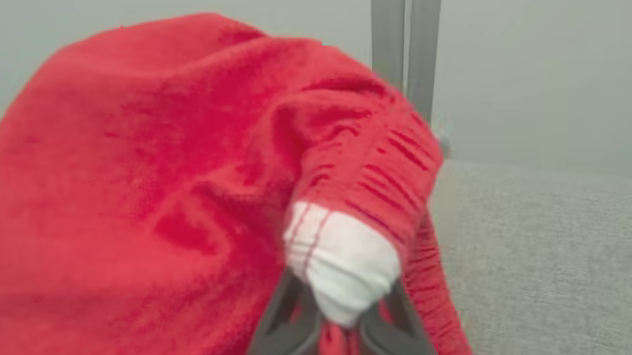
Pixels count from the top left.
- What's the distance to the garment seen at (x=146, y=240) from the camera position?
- Approximately 10.9 centimetres.
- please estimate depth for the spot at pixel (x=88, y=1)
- About 72.3 centimetres from the camera.
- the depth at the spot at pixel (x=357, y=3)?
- I'd say 60.6 centimetres.
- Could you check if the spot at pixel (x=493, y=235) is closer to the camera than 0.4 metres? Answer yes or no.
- Yes
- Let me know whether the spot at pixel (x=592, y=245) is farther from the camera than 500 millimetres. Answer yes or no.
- No
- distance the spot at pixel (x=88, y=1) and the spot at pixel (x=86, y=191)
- Roughly 70.8 centimetres in a straight line.
